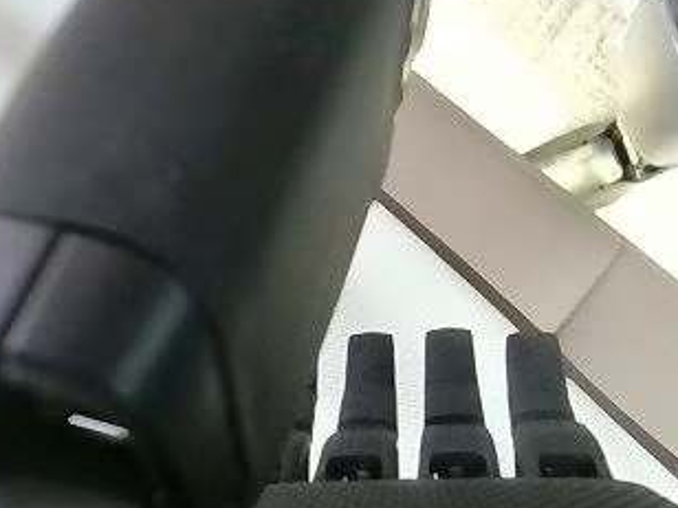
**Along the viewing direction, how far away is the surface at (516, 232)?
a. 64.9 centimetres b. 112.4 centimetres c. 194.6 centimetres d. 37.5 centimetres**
d

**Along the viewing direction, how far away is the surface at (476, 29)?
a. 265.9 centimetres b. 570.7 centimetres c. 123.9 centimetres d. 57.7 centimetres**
d

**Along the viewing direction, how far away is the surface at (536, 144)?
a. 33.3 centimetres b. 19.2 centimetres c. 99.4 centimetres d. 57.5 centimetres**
d

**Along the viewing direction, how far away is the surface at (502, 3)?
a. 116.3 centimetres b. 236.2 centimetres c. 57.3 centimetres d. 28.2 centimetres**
c

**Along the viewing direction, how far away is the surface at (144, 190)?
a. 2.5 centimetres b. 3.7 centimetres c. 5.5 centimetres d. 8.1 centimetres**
c

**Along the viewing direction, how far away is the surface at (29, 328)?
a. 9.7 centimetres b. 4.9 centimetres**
b

